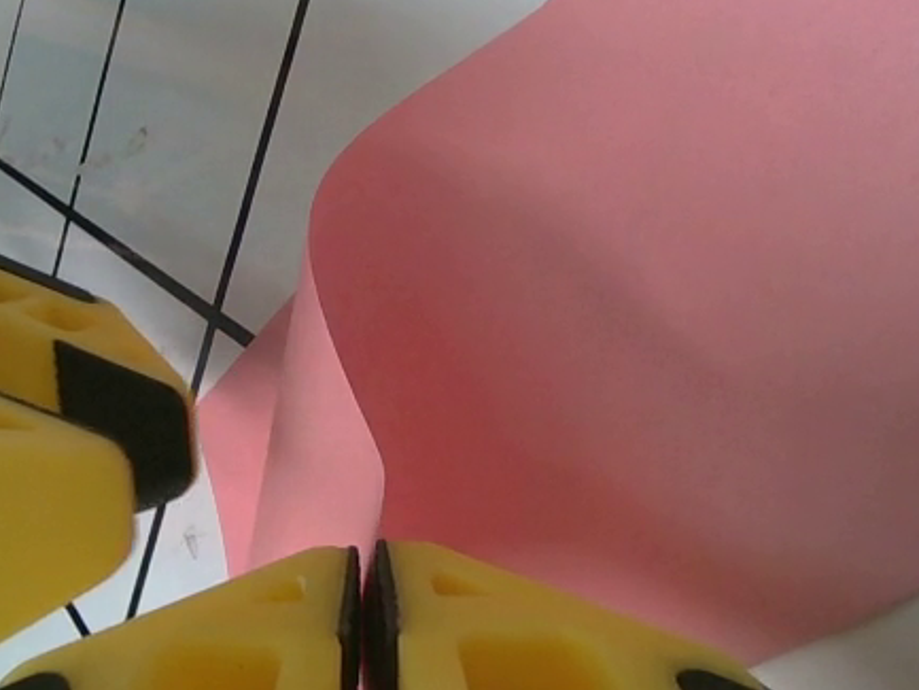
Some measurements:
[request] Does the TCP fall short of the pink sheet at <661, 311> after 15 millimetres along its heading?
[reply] yep
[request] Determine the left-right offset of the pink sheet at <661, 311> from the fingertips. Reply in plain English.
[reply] The horizontal offset in the image from the tool tip to the pink sheet at <661, 311> is 0.040 metres right.
